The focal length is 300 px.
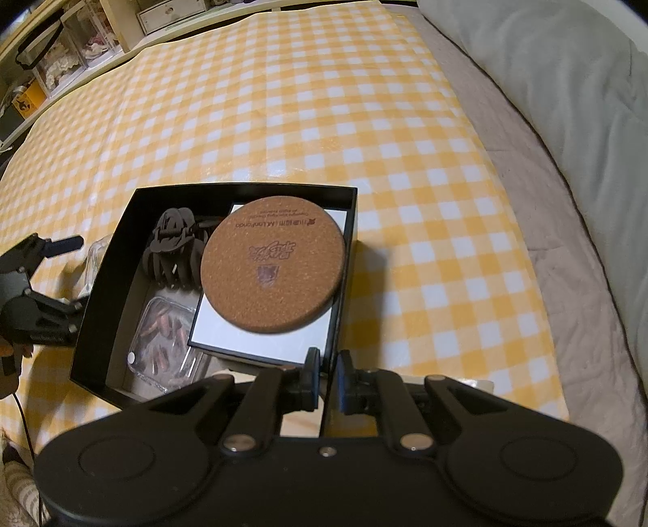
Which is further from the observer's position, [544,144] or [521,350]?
[544,144]

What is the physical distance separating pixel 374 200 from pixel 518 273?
5.79 inches

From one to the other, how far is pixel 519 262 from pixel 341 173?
0.187 meters

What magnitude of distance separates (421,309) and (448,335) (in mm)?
29

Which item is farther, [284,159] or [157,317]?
[284,159]

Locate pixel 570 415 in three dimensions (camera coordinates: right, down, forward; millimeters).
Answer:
(203, 115, 177)

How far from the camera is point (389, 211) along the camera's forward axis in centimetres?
26.0

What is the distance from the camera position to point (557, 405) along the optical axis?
0.584 feet

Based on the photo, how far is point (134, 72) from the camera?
15.16 inches

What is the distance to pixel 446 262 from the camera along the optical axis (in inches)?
9.38

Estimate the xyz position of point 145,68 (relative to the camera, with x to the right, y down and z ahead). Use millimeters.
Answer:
(-362, -412, 388)

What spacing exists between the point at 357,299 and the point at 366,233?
0.059 m

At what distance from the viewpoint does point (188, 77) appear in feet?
1.212

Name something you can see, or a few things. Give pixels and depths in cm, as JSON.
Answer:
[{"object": "black open box", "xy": [101, 307], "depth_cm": 18.9}, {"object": "beige sheet", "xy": [567, 264], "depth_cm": 23.1}, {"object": "white flat box", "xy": [251, 340], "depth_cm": 17.5}, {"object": "round cork coaster", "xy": [275, 264], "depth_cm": 18.6}]

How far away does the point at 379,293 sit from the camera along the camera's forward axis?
0.233 metres

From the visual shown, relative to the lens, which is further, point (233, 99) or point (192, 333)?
point (233, 99)

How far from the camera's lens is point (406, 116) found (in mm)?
301

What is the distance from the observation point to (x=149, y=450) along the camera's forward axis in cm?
4.6
